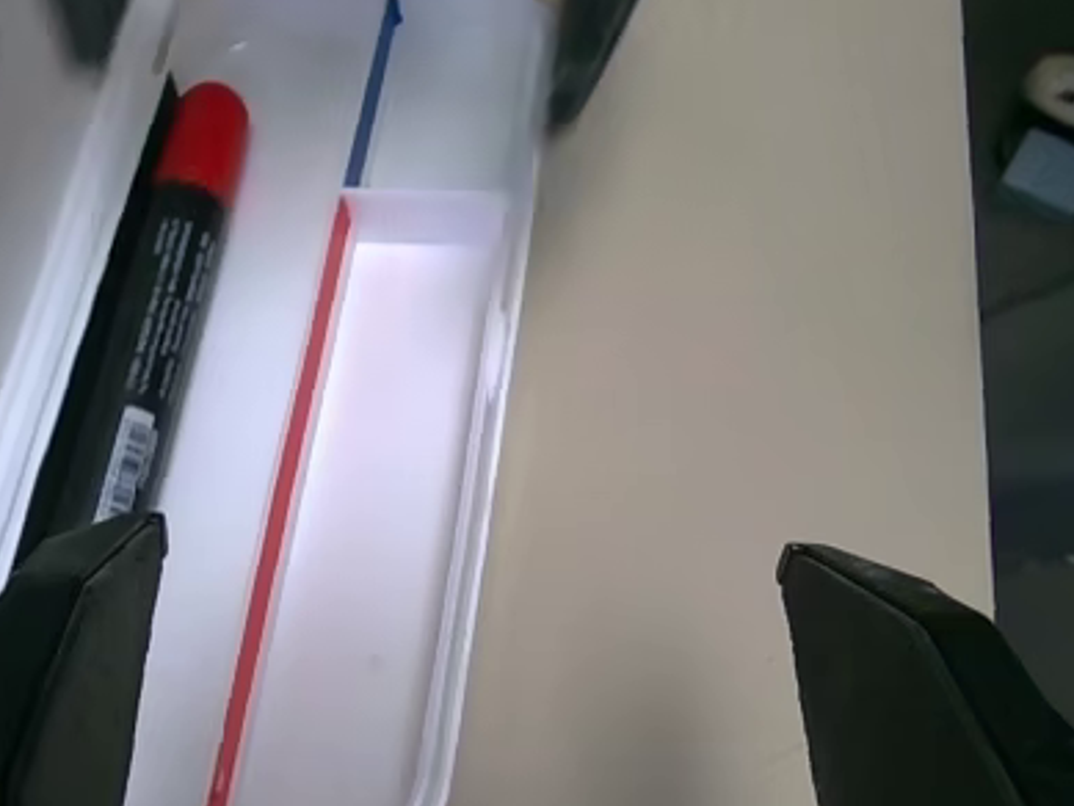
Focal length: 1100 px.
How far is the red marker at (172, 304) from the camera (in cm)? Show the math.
Real size: about 1.6 cm
Endpoints: (125, 291), (202, 312)
Apparent size = sqrt((202 - 125)^2 + (312 - 291)^2) = 80 px
Depth = focal length * real size / apparent size = 1100 * 1.6 / 80 = 22.0 cm
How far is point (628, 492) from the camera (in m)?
0.205
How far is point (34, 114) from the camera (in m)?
0.204
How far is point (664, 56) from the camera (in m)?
0.247
